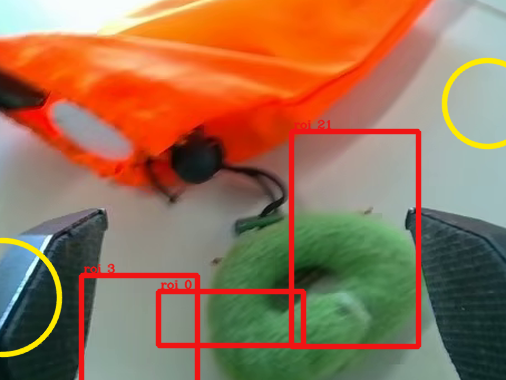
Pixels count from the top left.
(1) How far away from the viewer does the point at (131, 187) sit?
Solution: 7.4 inches
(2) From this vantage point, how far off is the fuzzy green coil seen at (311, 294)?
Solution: 5.6 inches
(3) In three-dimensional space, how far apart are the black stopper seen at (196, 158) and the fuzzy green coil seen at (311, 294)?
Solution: 2.5 inches
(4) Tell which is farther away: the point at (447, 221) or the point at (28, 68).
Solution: the point at (28, 68)
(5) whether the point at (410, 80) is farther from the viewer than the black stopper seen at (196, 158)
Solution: yes
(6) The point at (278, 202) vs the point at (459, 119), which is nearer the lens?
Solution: the point at (278, 202)
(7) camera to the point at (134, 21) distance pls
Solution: 7.7 inches
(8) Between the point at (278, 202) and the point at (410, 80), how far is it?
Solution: 3.8 inches
